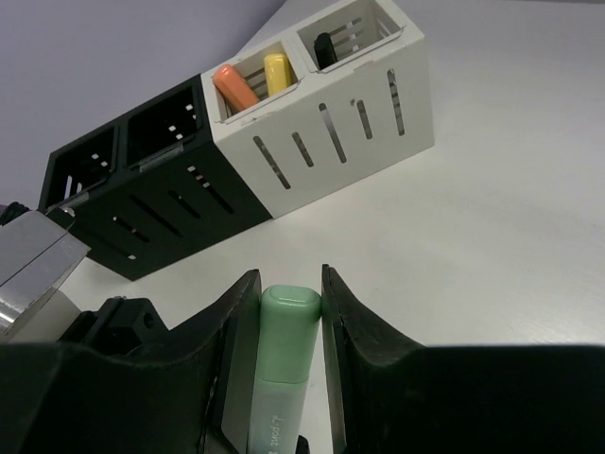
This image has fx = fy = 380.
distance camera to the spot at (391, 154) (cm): 38.2
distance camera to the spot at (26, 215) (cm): 12.1
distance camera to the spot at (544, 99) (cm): 37.2
